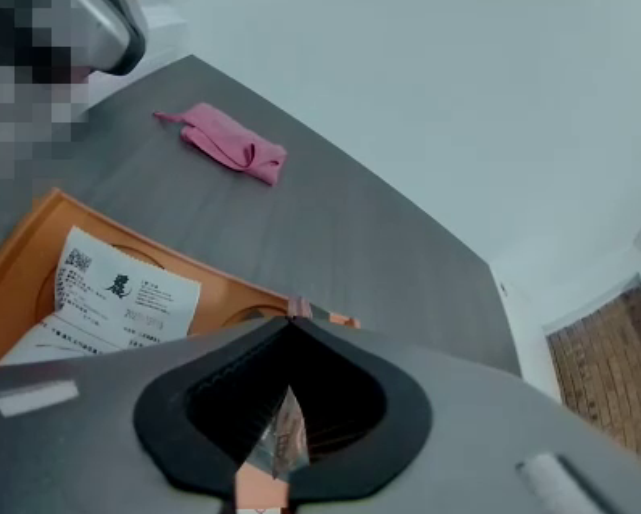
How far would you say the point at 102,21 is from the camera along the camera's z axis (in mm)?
42

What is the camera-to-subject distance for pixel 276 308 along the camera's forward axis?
17.0cm

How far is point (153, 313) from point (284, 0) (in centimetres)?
49.5

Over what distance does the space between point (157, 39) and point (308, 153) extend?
1.062 feet

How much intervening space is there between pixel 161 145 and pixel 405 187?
1.839 feet

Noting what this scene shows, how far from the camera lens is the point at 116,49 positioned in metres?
0.055

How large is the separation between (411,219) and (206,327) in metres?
0.543

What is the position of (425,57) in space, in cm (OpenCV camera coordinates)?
(21.2, -36.2, 34.7)

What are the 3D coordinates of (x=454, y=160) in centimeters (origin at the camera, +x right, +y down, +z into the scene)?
(33.6, -22.2, 53.1)

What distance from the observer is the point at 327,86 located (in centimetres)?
40.8

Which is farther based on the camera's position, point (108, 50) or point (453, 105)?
point (453, 105)

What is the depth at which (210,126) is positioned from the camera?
0.872 feet

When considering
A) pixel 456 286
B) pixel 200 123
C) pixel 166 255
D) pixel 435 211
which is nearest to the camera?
pixel 166 255

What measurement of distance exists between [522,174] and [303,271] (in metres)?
0.666

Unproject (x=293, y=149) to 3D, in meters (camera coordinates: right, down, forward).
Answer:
(-0.046, -0.192, 0.404)

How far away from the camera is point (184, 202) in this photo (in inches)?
9.13

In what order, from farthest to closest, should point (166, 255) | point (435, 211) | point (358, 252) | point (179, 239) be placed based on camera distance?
1. point (435, 211)
2. point (358, 252)
3. point (179, 239)
4. point (166, 255)

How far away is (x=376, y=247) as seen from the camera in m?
0.423

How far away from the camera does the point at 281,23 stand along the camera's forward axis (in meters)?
0.307

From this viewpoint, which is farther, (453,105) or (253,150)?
(453,105)

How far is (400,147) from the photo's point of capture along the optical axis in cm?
51.5

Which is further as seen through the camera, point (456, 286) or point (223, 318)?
point (456, 286)

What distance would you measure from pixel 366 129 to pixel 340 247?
0.297 m
